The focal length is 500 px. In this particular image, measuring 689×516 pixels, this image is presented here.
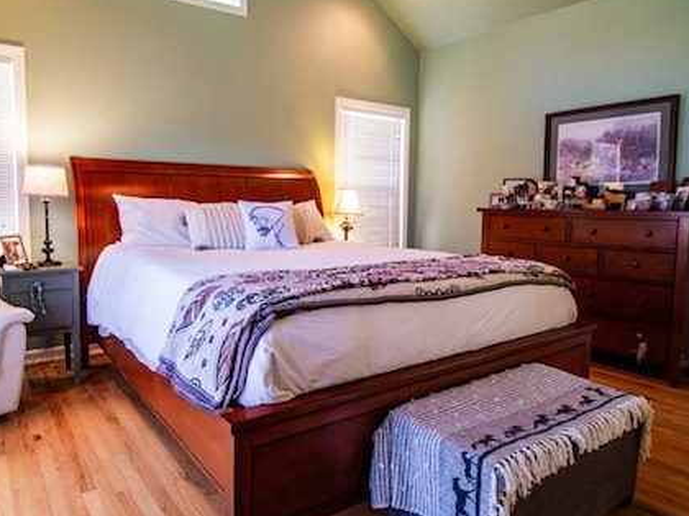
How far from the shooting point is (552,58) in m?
4.40

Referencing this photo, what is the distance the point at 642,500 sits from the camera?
2147 millimetres

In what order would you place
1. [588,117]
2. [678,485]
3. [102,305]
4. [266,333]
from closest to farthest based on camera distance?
1. [266,333]
2. [678,485]
3. [102,305]
4. [588,117]

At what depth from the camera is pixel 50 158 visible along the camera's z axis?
3.20 metres

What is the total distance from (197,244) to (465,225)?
2.91 metres

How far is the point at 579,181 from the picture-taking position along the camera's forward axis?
4.20 m

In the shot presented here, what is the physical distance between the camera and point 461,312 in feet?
6.90

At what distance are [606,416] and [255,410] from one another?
3.94ft

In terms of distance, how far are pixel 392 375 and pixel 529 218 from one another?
8.86ft

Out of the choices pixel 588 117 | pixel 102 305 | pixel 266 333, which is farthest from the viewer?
pixel 588 117

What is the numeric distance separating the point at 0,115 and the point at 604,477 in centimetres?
377

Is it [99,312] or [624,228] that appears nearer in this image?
[99,312]

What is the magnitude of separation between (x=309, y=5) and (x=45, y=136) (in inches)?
102

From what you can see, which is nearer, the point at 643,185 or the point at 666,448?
the point at 666,448

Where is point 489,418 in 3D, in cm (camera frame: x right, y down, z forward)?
(47, 53, 174)

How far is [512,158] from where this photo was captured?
186 inches

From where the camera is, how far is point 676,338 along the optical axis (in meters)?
3.43

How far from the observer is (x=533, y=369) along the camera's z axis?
2.22m

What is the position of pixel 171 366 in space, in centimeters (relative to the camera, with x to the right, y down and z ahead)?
(-66, 41, 182)

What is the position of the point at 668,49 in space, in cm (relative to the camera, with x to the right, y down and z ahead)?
(224, -147, 380)

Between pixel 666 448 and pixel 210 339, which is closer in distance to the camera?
pixel 210 339

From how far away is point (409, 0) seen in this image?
15.7 ft

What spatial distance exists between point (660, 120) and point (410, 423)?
3317mm
